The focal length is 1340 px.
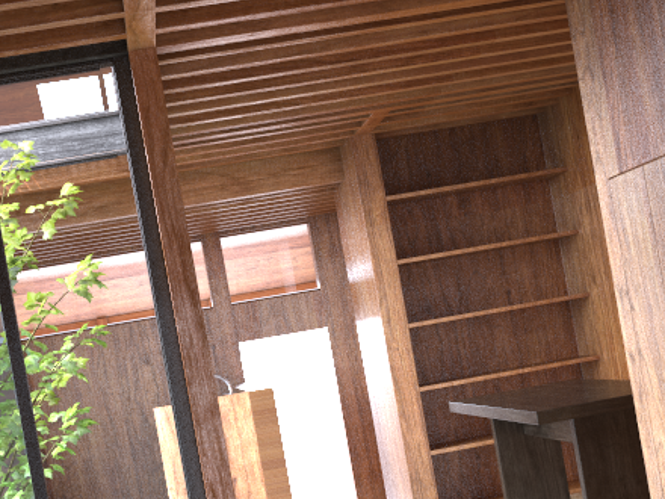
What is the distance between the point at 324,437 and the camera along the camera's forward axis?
12.5 metres

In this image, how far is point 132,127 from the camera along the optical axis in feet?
16.0

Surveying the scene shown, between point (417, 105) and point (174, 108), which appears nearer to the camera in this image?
point (174, 108)

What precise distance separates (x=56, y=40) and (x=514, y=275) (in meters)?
4.41

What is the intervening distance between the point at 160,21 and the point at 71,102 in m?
2.42

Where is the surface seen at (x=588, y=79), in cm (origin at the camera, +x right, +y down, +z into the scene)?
(95, -63, 508)

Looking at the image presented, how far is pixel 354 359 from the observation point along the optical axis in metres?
10.3

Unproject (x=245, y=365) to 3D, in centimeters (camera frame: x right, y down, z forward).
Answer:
(-81, 108, 1242)

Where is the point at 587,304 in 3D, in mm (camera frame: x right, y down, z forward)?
(1526, 335, 8084)

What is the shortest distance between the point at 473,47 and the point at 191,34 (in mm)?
1695

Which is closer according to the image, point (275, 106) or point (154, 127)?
point (154, 127)

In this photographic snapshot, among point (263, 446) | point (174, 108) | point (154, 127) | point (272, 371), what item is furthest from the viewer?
point (272, 371)

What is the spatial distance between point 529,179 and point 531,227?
37 centimetres

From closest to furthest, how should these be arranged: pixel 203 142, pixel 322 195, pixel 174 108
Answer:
pixel 174 108
pixel 203 142
pixel 322 195

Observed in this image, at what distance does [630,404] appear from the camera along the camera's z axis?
5513mm

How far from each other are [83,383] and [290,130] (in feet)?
11.9

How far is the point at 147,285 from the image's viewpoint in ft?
33.6

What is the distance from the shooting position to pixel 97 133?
22.7ft

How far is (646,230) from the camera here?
474 centimetres

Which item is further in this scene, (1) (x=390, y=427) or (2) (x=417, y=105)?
(1) (x=390, y=427)

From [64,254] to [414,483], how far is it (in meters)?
3.56

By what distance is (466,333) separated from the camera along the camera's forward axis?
8295mm

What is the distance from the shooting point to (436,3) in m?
5.01
